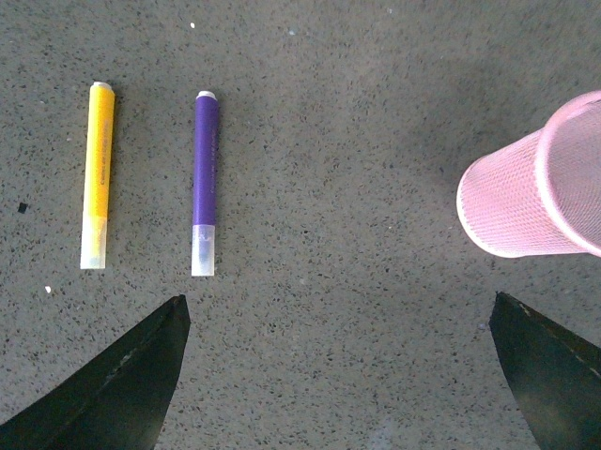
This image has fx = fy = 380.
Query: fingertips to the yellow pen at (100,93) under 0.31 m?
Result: Yes.
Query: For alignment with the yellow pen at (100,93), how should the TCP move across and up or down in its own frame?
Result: Move 149 mm to the left and 23 mm up.
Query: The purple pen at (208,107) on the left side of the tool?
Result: Yes.
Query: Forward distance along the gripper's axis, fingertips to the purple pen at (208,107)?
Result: Looks like 197 mm.
